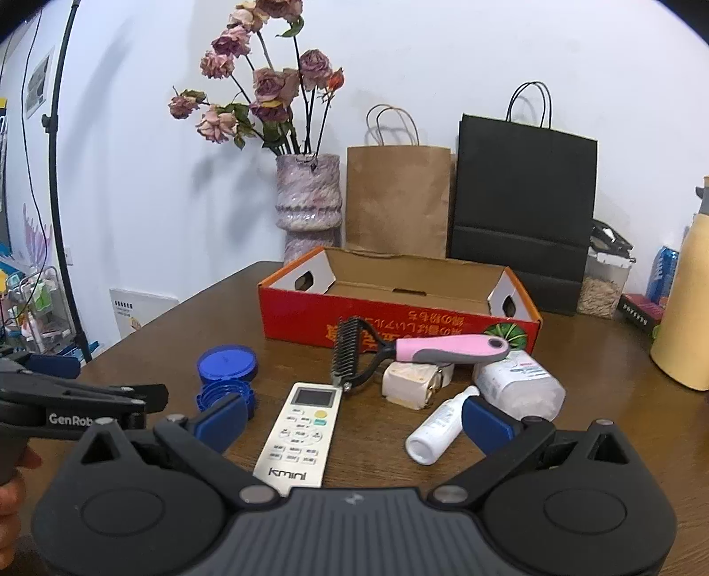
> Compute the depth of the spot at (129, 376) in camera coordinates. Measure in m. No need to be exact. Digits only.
0.32
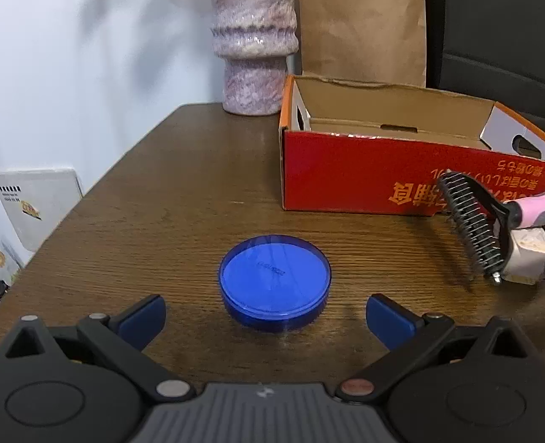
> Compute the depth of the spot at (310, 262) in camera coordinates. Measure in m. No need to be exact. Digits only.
0.19
